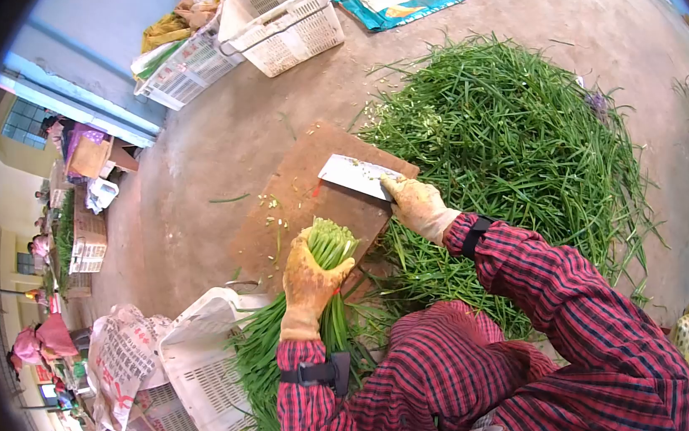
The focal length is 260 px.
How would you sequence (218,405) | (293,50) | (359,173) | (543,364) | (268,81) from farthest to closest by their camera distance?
(268,81) → (293,50) → (218,405) → (359,173) → (543,364)

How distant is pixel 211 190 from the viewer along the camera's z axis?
106.7cm

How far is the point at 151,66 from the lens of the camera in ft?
2.881

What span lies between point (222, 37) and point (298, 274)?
97.4cm

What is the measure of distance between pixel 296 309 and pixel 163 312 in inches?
48.90

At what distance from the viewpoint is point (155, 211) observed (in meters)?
1.253

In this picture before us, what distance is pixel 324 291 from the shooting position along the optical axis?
372 millimetres

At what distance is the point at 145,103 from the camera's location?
1117 mm

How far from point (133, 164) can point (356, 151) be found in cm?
202.9

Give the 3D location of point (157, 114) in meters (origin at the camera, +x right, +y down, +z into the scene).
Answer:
(-1.263, -0.684, 1.295)

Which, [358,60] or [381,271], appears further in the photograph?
[358,60]

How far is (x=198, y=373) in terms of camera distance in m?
0.685

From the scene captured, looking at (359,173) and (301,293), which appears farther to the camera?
(359,173)

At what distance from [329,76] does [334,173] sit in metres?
0.639

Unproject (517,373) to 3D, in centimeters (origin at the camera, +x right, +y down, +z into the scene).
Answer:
(25.3, 23.4, 26.1)

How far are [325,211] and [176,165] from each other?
46.72 inches

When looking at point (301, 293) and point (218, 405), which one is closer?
point (301, 293)

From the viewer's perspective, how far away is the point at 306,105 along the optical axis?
0.967 meters

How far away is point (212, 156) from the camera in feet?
3.681

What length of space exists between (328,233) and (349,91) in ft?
2.395

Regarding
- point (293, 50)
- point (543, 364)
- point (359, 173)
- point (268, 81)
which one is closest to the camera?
point (543, 364)

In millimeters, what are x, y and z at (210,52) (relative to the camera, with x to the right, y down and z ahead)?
(-742, -888, 1051)

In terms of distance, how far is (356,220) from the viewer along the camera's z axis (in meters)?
0.547
